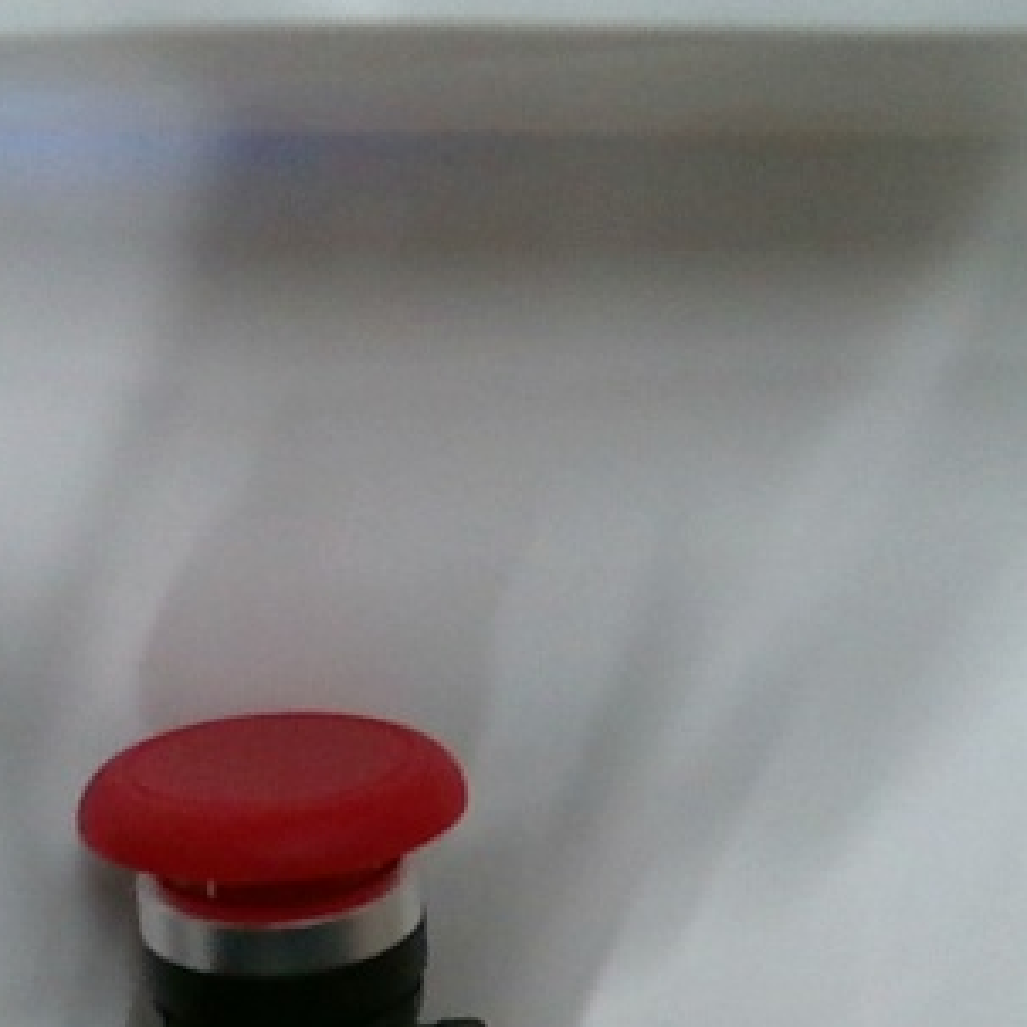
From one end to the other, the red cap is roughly 1.5 inches.
